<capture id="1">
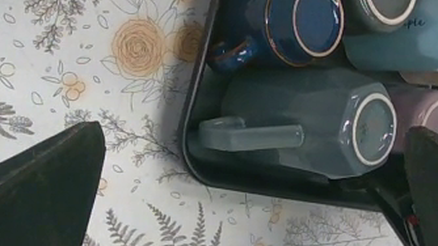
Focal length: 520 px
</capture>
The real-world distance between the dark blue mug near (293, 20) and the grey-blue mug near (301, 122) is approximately 66 millimetres.
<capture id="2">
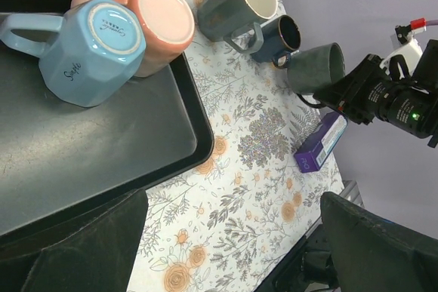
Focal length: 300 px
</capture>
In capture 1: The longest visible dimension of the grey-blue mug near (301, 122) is 127 millimetres.
